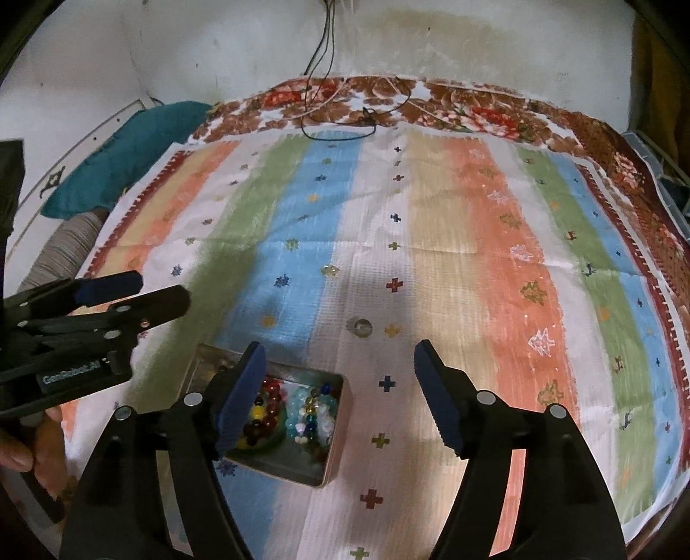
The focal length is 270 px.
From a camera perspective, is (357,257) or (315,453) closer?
(315,453)

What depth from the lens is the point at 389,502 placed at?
168 mm

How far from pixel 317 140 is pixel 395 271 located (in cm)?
42.2

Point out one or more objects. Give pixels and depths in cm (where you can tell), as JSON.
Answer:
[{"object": "tin", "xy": [339, 426], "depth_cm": 18.4}, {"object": "ring", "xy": [359, 325]}]

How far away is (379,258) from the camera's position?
1.087 ft

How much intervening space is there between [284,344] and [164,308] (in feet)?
0.578

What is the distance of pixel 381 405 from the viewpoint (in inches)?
9.00

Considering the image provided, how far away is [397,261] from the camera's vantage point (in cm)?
32.6

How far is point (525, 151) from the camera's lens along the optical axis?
0.491 m

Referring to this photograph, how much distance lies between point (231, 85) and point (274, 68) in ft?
0.641

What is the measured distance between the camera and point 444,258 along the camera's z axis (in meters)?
0.321

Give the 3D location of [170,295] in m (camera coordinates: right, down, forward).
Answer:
(-0.093, 0.007, 0.121)

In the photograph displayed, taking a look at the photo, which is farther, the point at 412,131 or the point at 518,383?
the point at 412,131

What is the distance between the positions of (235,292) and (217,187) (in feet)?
0.979

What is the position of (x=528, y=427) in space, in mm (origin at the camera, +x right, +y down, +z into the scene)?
(61, 48, 62)

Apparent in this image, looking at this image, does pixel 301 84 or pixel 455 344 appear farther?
pixel 301 84

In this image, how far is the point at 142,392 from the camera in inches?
9.38

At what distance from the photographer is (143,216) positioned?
0.481 m
